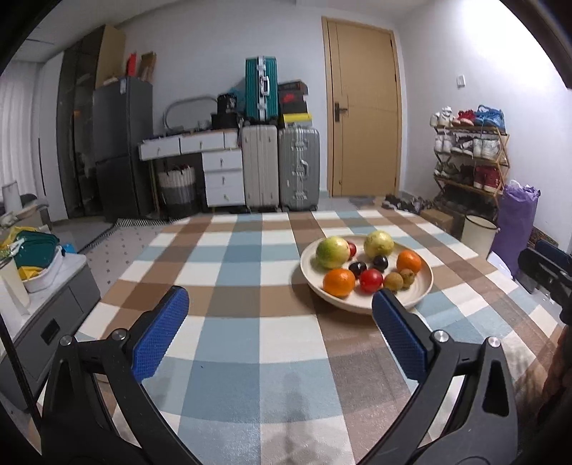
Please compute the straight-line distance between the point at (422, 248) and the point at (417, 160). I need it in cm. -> 212.9 centimetres
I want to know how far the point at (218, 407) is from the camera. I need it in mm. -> 124 millimetres
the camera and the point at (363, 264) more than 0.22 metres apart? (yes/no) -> yes
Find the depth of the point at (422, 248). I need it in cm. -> 36.8 centimetres
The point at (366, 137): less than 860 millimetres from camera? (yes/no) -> no
